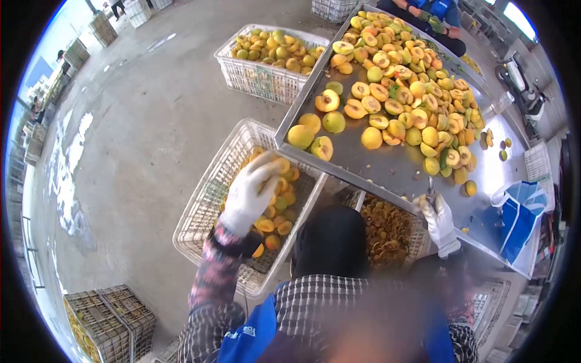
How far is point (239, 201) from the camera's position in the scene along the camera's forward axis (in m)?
0.33

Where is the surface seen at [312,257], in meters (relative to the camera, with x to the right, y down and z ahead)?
(0.053, 0.186, 0.412)

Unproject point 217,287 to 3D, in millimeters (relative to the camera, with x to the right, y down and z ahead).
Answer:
(-145, 217, 305)

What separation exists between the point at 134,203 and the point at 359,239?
1.11 m

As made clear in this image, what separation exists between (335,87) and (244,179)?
39.8 centimetres

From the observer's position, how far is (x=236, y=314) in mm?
257

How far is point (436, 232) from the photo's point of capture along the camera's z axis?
0.913ft

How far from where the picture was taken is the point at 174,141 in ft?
2.97

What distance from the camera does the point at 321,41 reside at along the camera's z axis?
31.17 inches

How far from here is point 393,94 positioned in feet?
1.63

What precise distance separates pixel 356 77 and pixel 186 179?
89.5 centimetres

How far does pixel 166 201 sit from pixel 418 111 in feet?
3.75

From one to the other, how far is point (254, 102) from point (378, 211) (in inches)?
33.06

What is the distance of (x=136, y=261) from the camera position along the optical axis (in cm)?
69.5

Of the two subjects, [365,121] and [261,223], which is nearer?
[365,121]

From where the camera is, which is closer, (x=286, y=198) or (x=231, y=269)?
(x=231, y=269)

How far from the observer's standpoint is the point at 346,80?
58.0 cm

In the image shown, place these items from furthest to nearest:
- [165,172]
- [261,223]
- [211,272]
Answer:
[165,172] > [261,223] > [211,272]

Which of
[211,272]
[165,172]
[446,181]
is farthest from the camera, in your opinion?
[165,172]

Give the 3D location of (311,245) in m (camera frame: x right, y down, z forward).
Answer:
(0.050, 0.158, 0.418)

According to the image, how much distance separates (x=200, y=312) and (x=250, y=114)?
0.92m

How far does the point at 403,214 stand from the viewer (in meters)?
0.73

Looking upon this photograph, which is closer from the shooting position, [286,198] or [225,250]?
[225,250]
